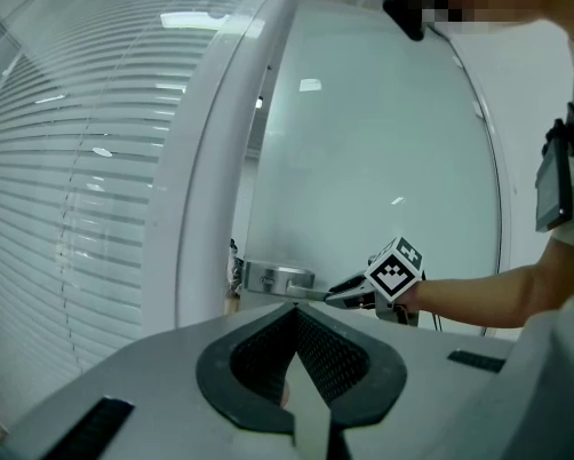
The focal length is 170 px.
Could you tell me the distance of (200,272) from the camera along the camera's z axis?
15.7 cm

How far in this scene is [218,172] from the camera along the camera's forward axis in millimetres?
163

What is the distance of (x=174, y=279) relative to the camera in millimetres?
140

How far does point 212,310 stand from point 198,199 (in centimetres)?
11.3

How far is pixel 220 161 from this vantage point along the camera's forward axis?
0.162 meters

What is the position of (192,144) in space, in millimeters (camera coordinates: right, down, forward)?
(-87, -78, 137)

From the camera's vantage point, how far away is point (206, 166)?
0.153 metres

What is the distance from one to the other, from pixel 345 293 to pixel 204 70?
16.16 inches

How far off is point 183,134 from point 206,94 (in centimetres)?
5.1

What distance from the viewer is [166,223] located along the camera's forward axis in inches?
5.23

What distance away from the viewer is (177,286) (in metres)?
0.142

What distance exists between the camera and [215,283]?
167 mm

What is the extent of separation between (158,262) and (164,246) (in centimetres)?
1.5

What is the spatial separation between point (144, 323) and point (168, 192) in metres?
0.129

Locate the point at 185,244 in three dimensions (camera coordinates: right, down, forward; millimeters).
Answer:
(-92, 14, 145)

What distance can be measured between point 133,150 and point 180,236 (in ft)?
0.312

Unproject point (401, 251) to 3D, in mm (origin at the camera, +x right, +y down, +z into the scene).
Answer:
(187, 36, 251)

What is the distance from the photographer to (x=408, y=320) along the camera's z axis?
0.922 feet
